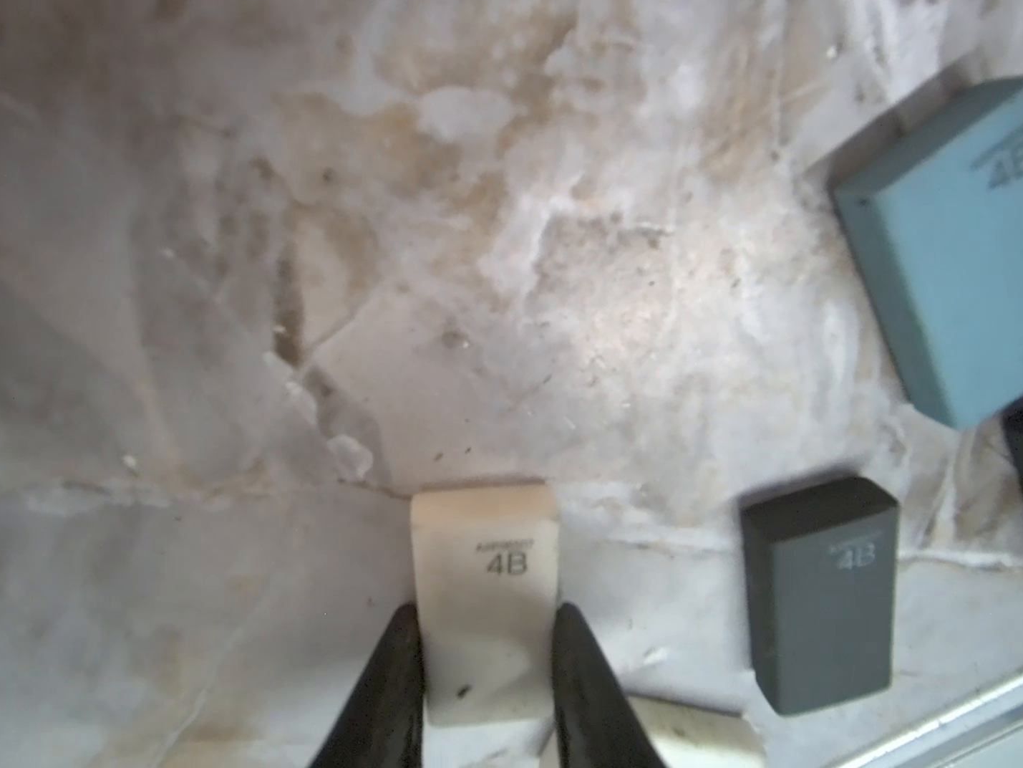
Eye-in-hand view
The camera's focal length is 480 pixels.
### How wide do my fingers need to spread to hold the white eraser at (482, 530)? Roughly is fine.
approximately 2 centimeters

### What would the white eraser at (482, 530) measure tip to tip? Roughly is fine.
approximately 4 centimeters

### Give me the direct distance from the dark grey eraser at (821, 533) to the blue eraser at (954, 210). Roughly is fine.
approximately 5 centimeters

